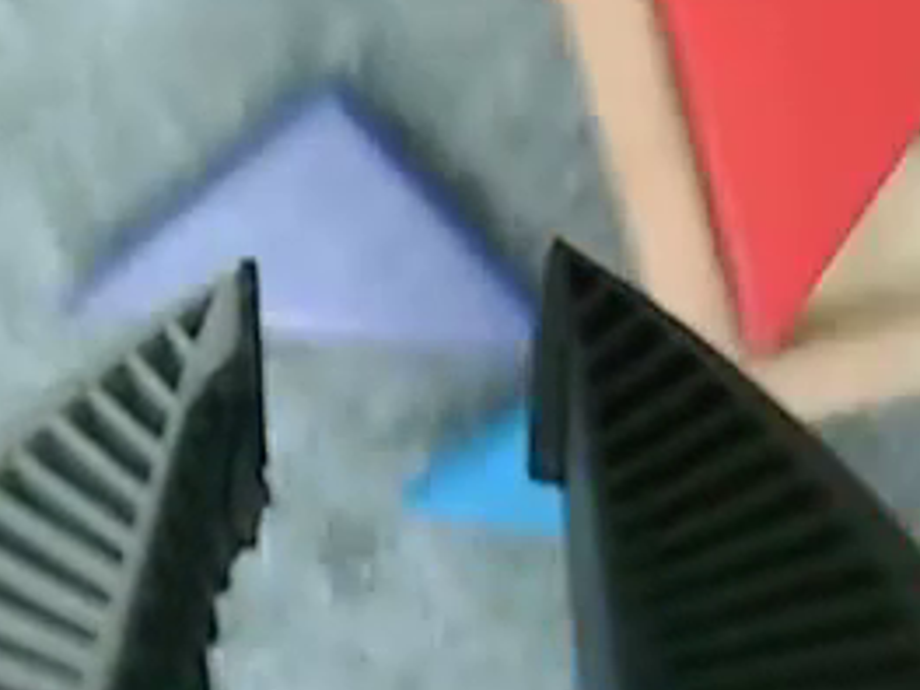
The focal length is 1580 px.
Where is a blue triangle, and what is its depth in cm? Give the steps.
Position in the image: (365, 253)
Edges: (299, 339), (317, 87)
Span in the image = √((317 − 299)² + (339 − 87)²) = 253 px
Physical span ≈ 3.3 cm
Depth = focal length × physical span ÷ span in the image = 1580 × 3.3 ÷ 253 = 20.6 cm
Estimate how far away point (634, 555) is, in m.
0.097
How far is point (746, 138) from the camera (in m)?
0.193
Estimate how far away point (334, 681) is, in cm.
22.6
